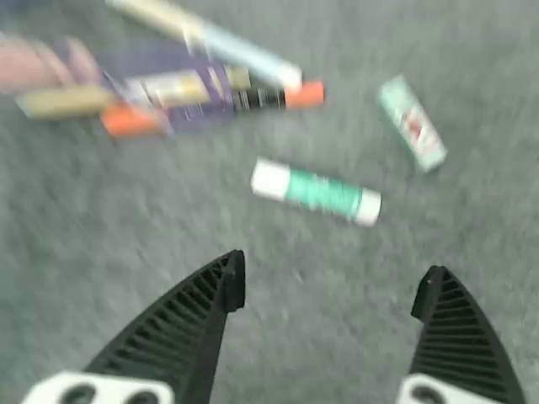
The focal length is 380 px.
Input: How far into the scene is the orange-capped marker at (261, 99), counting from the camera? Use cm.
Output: 24.6
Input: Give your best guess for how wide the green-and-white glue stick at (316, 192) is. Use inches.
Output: 0.9
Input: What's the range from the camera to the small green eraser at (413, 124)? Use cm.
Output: 23.9
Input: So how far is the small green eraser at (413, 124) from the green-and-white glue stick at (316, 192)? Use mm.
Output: 75
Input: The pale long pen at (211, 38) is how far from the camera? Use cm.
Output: 24.2
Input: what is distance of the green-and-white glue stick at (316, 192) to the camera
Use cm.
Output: 23.5
